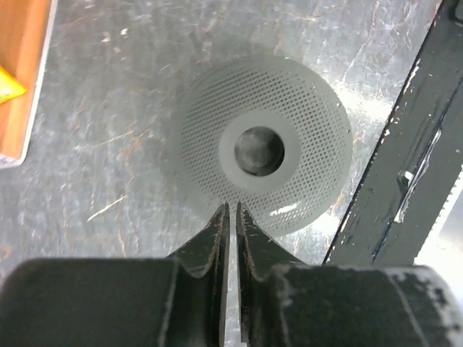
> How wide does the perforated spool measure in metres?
0.20 m
